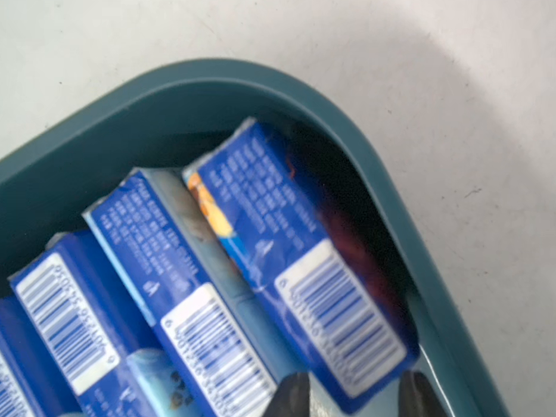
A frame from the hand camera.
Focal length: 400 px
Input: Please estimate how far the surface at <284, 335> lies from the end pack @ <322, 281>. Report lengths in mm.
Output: 19 millimeters
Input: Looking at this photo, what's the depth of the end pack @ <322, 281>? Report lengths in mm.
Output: 106 millimeters
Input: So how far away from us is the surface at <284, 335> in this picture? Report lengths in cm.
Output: 11 centimeters
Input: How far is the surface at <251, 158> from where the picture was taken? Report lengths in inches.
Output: 4 inches
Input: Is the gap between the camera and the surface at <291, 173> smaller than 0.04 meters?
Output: no
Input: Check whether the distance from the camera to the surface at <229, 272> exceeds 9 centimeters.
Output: yes
